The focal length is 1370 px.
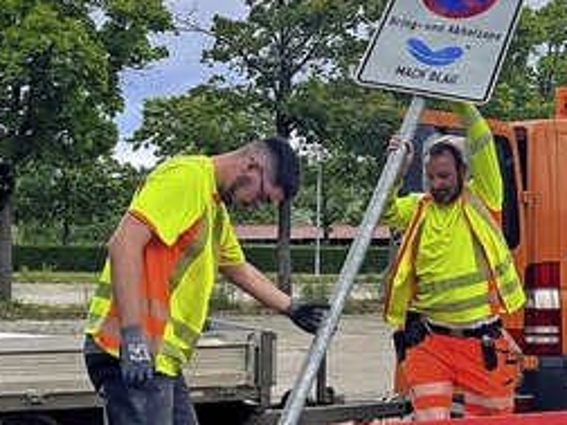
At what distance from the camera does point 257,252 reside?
46.3m

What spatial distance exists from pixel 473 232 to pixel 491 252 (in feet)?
0.41

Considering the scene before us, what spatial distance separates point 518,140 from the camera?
7631 mm

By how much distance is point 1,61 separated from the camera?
19.4 meters

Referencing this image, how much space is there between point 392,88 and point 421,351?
189 centimetres

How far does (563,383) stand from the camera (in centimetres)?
744

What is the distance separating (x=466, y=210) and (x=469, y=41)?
1741mm

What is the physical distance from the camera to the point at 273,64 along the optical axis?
23166 millimetres

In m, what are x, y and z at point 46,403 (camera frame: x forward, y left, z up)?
(7.30, 1.23, -1.00)

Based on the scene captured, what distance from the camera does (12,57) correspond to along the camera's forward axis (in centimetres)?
1941

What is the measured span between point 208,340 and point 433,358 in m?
1.93

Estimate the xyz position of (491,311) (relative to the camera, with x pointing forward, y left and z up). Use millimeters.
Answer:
(5836, -895, -428)

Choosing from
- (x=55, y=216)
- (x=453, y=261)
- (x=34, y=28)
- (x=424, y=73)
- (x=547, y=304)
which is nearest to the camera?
(x=424, y=73)

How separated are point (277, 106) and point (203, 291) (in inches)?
736

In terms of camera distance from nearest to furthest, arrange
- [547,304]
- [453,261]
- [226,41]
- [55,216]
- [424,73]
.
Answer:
1. [424,73]
2. [453,261]
3. [547,304]
4. [226,41]
5. [55,216]

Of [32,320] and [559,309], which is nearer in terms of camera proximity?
[559,309]

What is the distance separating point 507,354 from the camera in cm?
592

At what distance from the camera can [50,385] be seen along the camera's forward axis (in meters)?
7.29

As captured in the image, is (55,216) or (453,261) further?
(55,216)

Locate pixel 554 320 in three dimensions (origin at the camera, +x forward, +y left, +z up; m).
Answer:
(7.40, -1.49, -0.60)

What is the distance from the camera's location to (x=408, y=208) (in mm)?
5988

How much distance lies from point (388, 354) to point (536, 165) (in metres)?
9.37
